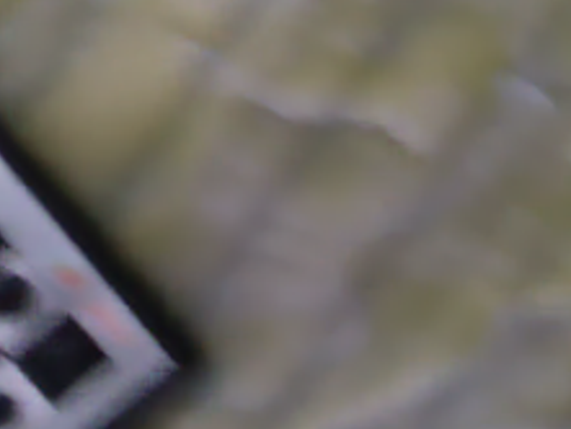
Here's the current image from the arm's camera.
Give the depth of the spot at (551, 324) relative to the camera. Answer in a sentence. The depth is 35.1 cm.
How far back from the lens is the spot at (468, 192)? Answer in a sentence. Its depth is about 35.2 cm.
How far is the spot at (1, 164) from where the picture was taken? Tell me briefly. Approximately 34.7 cm.
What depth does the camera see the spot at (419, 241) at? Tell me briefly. Maybe 35.4 cm.
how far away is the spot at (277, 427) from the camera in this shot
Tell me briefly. 35.9 cm from the camera.
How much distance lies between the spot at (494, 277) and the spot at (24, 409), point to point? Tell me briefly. About 14.6 cm apart.
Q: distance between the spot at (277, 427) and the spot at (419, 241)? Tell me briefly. Best guess: 7.3 cm.
